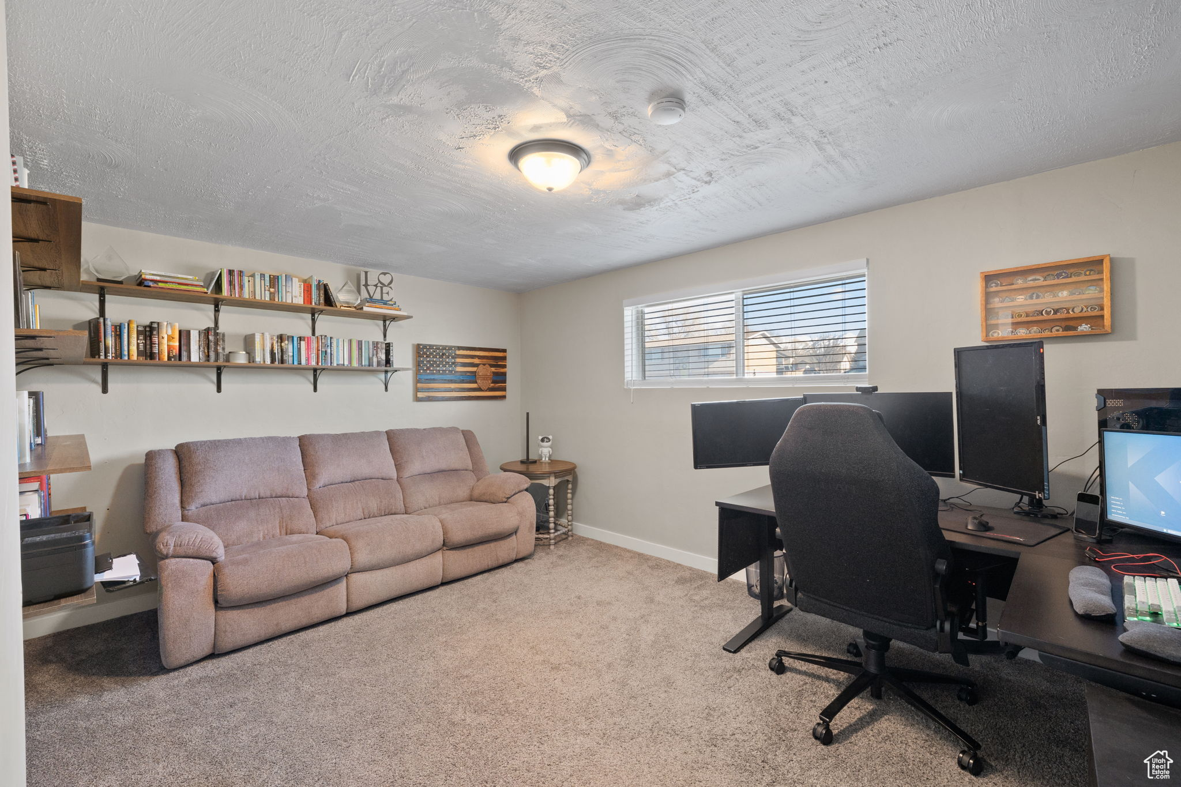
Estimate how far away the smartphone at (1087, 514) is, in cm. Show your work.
Edge pixels: (1089, 493), (1086, 540)
True size across the view ~ 17.2 cm
Size in pixels = sqrt((1089 - 1086)**2 + (540 - 493)**2) = 47 px
Focal length ~ 540 px
Depth = focal length * true size / size in pixels = 540 * 17.2 / 47 = 197.6 cm
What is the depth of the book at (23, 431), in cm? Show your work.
Edge pixels: (23, 391), (25, 463)
True size across the view ~ 29.5 cm
Size in pixels = sqrt((25 - 23)**2 + (463 - 391)**2) = 72 px
Depth = focal length * true size / size in pixels = 540 * 29.5 / 72 = 221.2 cm
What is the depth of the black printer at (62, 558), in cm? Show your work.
Edge pixels: (55, 515), (55, 599)
True size across the view ~ 23.0 cm
Size in pixels = 599 - 515 = 84 px
Depth = focal length * true size / size in pixels = 540 * 23.0 / 84 = 147.9 cm
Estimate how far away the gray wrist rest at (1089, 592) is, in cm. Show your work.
Edge pixels: (1091, 566), (1091, 617)
True size across the view ~ 12.5 cm
Size in pixels = 617 - 566 = 51 px
Depth = focal length * true size / size in pixels = 540 * 12.5 / 51 = 132.4 cm
